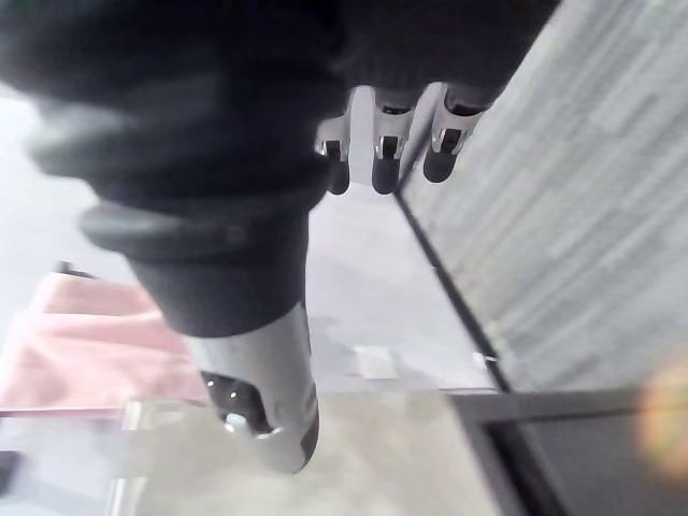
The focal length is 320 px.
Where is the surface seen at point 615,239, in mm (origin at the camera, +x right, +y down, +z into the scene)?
(600, -64, 688)

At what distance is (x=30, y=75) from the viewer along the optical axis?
0.128ft

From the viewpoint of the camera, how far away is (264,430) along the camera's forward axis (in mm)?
67

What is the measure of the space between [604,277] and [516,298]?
227mm

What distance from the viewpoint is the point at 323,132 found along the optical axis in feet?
0.42

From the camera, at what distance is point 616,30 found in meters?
0.71

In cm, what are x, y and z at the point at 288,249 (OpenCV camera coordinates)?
(-0.8, -0.3, 5.6)

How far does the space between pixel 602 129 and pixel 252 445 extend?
3.203 feet

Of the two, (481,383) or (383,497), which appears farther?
(481,383)

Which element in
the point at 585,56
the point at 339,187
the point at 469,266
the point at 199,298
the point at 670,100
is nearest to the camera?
the point at 199,298

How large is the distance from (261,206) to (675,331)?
2.753 ft

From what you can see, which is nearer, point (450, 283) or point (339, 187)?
point (339, 187)

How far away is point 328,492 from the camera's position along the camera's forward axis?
164mm

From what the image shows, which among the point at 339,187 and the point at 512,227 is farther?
the point at 512,227

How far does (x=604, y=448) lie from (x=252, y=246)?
25.2 centimetres

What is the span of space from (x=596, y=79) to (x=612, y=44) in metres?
0.07

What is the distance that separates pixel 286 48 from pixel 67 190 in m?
1.17

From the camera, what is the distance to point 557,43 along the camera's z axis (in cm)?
84.8

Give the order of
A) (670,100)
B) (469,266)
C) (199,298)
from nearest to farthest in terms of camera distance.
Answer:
(199,298) < (670,100) < (469,266)

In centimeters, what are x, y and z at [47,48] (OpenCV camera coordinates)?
(-3.3, -2.5, 3.7)

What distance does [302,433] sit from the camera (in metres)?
0.07

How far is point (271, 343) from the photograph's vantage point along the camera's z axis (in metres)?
0.06

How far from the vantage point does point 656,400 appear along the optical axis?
241 mm
